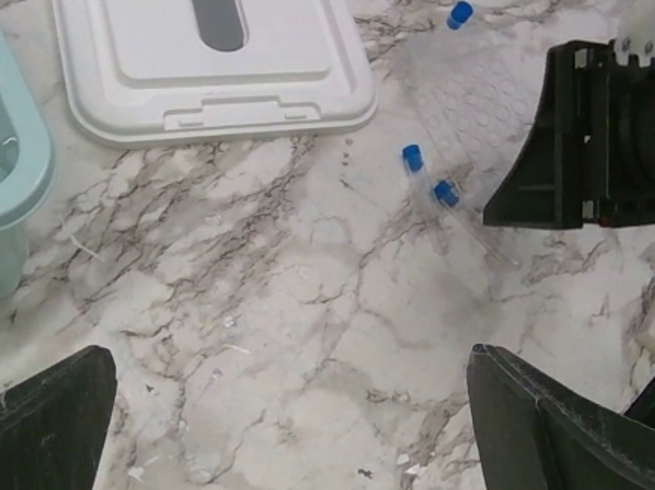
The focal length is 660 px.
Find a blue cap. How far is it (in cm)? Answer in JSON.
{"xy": [464, 12], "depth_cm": 54.3}
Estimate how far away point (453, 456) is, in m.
0.41
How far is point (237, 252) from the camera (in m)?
0.42
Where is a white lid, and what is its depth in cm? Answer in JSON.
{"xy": [162, 89], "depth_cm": 43.3}
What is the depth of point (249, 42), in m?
0.46
